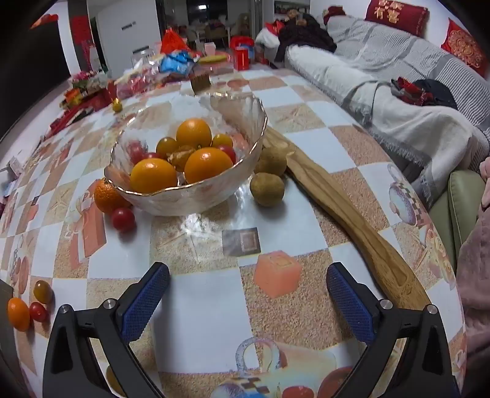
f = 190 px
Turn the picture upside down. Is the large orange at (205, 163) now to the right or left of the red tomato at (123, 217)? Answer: left
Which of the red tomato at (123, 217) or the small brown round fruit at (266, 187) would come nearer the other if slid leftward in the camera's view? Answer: the small brown round fruit
